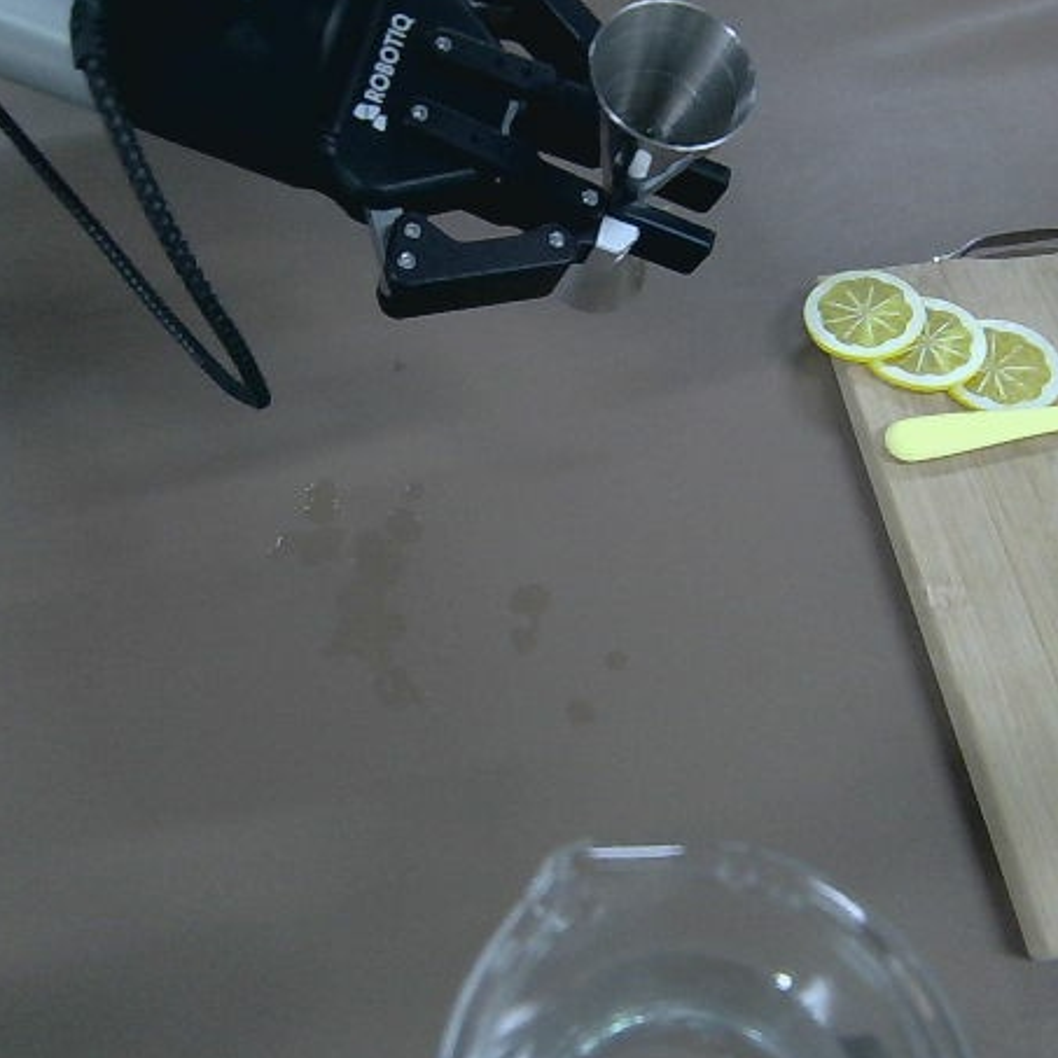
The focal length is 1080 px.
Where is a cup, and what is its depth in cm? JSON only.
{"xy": [650, 951], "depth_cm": 40.1}
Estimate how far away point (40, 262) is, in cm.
59.7
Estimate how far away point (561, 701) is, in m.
0.457
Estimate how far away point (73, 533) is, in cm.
50.6
